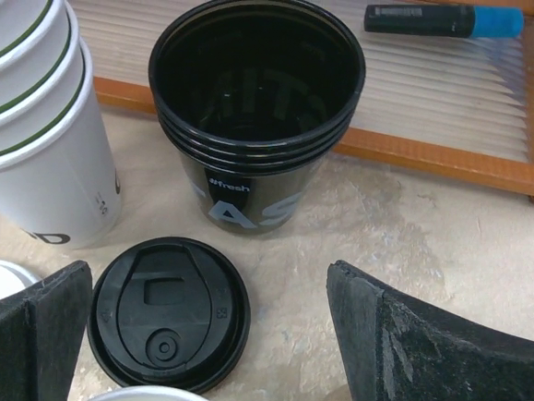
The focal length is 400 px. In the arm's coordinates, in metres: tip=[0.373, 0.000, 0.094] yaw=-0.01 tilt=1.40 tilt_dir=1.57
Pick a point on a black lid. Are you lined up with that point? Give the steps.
Black lid: at (169, 319)
Where the gripper would land, going straight down: (218, 315)
Offset right in the picture ≈ -0.025 m
Offset up in the picture ≈ -0.001 m
Picture right, in the arm's axes = (cos(yaw), sin(yaw)) = (cos(-0.01), sin(-0.01)) = (1.000, -0.010)
Picture up, in the arm's axes = (-sin(yaw), cos(yaw)) = (0.010, 1.000)
Move = offset right · picture right + offset up · picture up = -0.025 · (1.000, -0.010) + (-0.001) · (0.010, 1.000) = (-0.025, -0.001) m
New position = tip + move = (0.373, 0.000) + (-0.025, -0.001) = (0.348, -0.001) m
Distance to move = √((-0.025)² + (-0.001)²) = 0.025 m
Lined up (within 0.02 m)? 0.025 ≥ 0.02, so no
